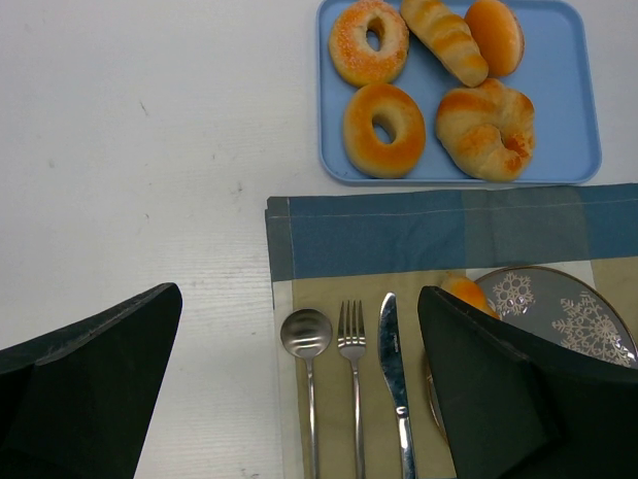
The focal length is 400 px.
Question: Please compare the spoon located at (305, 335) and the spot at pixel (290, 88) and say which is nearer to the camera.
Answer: The spoon located at (305, 335).

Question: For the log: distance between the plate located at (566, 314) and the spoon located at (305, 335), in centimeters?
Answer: 26.0cm.

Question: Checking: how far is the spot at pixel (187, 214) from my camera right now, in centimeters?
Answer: 40.0cm.

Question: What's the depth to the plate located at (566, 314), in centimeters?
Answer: 39.8cm.

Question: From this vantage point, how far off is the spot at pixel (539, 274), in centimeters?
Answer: 40.0cm.

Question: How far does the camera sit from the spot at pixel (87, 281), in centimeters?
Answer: 38.2cm.

